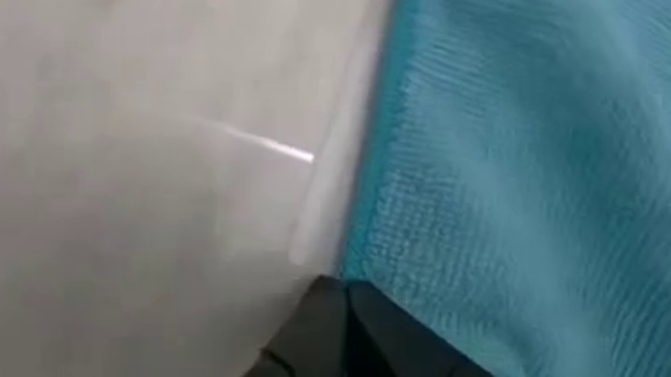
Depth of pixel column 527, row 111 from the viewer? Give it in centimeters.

12.9

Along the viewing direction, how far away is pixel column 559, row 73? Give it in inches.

5.1

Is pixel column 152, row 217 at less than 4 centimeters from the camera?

No

